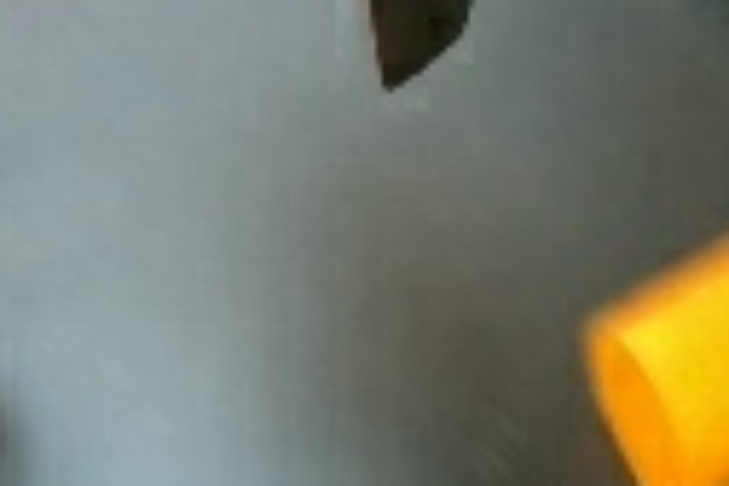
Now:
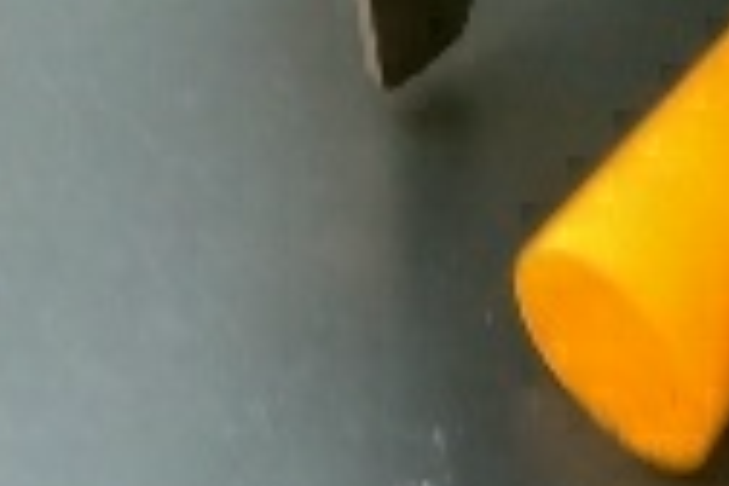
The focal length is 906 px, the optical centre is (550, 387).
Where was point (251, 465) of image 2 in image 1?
[386, 400]
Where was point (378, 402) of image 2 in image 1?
[479, 389]
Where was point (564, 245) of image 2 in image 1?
[620, 333]
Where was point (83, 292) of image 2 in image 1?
[301, 236]
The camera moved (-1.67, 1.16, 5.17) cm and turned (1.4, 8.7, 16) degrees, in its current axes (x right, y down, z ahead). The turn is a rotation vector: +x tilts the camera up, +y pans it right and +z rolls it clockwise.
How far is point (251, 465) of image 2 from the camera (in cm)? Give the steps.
Match in image 1: (386, 400)
Lens distortion: small, but non-square pixels can throw off triangulation
Depth: about 13.2 cm
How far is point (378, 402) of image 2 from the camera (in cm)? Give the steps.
Match in image 1: (479, 389)
Lens distortion: small
Corrected for the turn = (479, 389) rotated by (-1.4, -8.7, -16) degrees = (346, 451)
Shift in y = 451 - 402 = 49 px
Pixels from centre = 451 - 387 = 64 px
Depth = (focal length * move down - pixels from centre * move ahead) / shift = (906 * 1.16 - 64 * 5.17) / 49 = (1050.96 - 330.88) / 49 = 720.08 / 49 = 14.7 cm
